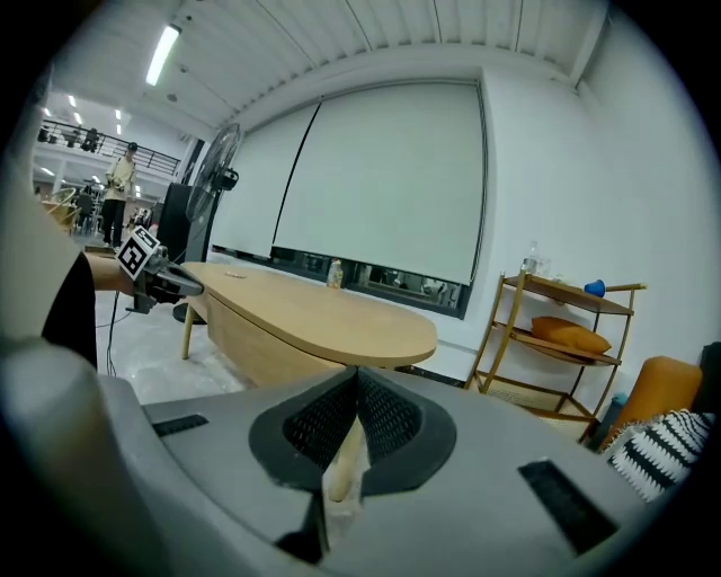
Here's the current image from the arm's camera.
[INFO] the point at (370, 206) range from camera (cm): 120.1
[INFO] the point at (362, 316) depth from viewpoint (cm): 39.9
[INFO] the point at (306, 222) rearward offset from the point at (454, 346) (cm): 60.8
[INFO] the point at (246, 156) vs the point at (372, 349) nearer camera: point at (372, 349)
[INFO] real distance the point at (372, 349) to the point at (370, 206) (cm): 119.1
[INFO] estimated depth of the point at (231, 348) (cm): 28.4
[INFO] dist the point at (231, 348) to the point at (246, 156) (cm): 309.4
